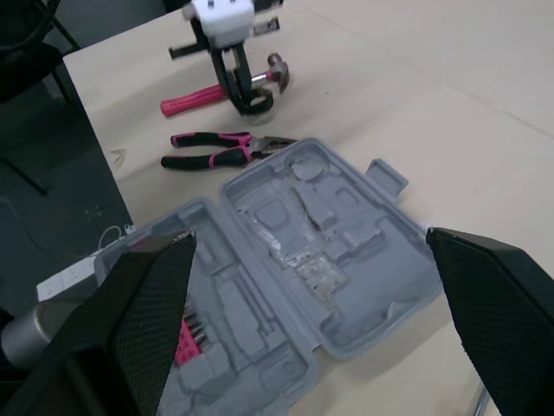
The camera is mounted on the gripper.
- Which is closer: the surface at (323, 403), the surface at (266, 166)?
(A) the surface at (323, 403) (B) the surface at (266, 166)
- A
- How much greater is the camera distance to the surface at (372, 143) than to the surface at (337, 302)?
(A) 10 cm (B) 6 cm
- A
- Which has more distance from the camera: the surface at (280, 347) or the surface at (531, 272)?
(A) the surface at (280, 347) (B) the surface at (531, 272)
- A
- Q: distance between the surface at (280, 347) and the surface at (337, 302)?
(A) 4 cm (B) 8 cm (C) 5 cm
- C
- How far is the surface at (323, 403) away from the surface at (372, 143)?
(A) 13 cm (B) 50 cm (C) 100 cm (D) 25 cm
- D
- Find the depth of the surface at (301, 370).
(A) 23 cm (B) 13 cm (C) 8 cm (D) 39 cm
- A
